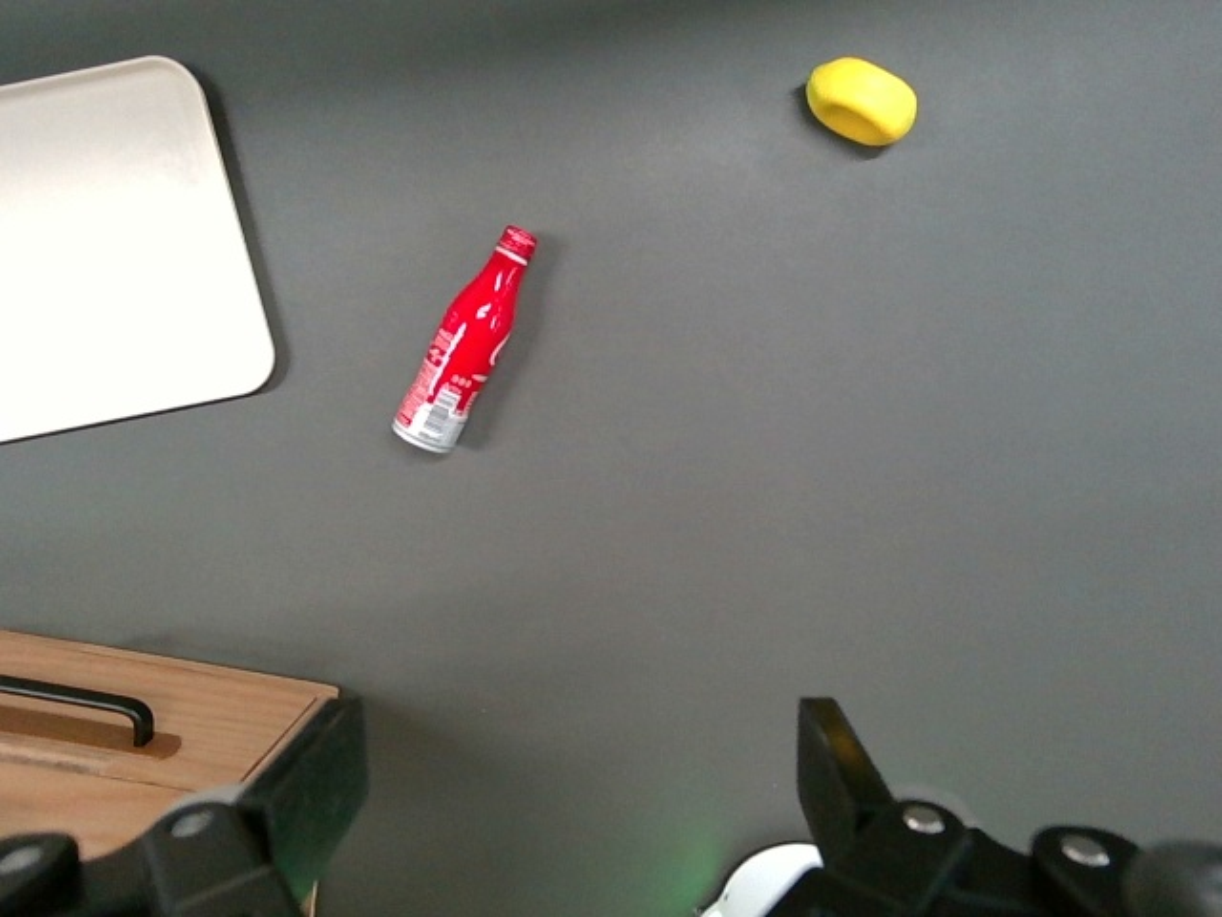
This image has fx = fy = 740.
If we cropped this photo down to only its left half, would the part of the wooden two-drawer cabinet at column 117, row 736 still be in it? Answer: Yes
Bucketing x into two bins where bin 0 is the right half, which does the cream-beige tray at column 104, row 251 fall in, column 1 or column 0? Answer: Column 1
